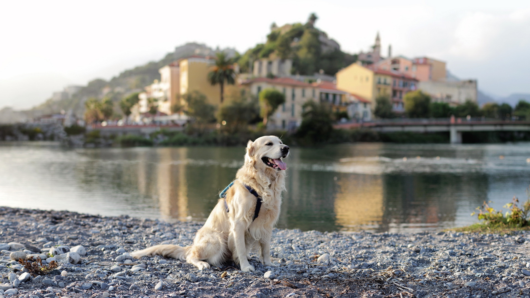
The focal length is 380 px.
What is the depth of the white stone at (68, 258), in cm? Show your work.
Edge pixels: (53, 256), (80, 260)
Physical size ~ 34.6 cm
Size in pixels = sqrt((80 - 53)**2 + (260 - 256)**2) = 27 px
Depth = focal length * physical size / size in pixels = 380 * 34.6 / 27 = 487.0 cm
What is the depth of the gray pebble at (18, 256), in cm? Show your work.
Edge pixels: (9, 255), (26, 255)
Physical size ~ 21.9 cm
Size in pixels = 26 - 9 = 17 px
Depth = focal length * physical size / size in pixels = 380 * 21.9 / 17 = 489.5 cm
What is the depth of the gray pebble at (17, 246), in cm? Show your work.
Edge pixels: (7, 244), (24, 245)
Physical size ~ 24.0 cm
Size in pixels = sqrt((24 - 7)**2 + (245 - 244)**2) = 17 px
Depth = focal length * physical size / size in pixels = 380 * 24.0 / 17 = 536.5 cm
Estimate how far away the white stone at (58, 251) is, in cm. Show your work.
Edge pixels: (48, 252), (69, 247)
Physical size ~ 29.0 cm
Size in pixels = sqrt((69 - 48)**2 + (252 - 247)**2) = 22 px
Depth = focal length * physical size / size in pixels = 380 * 29.0 / 22 = 500.9 cm
